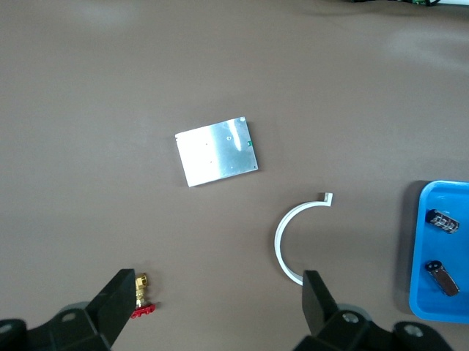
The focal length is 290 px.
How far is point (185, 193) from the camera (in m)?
0.551
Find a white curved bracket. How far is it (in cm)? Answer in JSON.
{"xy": [297, 278], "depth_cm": 53.3}
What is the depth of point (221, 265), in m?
0.555
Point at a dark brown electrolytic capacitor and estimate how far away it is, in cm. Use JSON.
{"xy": [434, 267], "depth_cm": 53.5}
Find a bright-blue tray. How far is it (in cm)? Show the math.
Location: (447, 197)
Edge pixels: (439, 180), (439, 320)
Size in the image = 320 − 180 = 140 px
Physical size ≈ 26.2 cm
Depth = focal length × physical size ÷ size in the image = 290 × 26.2 ÷ 140 = 54.3 cm
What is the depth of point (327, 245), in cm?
55.3
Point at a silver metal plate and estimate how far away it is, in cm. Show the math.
Location: (215, 151)
Edge pixels: (182, 160), (251, 142)
Size in the image = √((251 − 182)² + (160 − 142)²) = 71 px
Physical size ≈ 12.9 cm
Depth = focal length × physical size ÷ size in the image = 290 × 12.9 ÷ 71 = 52.7 cm
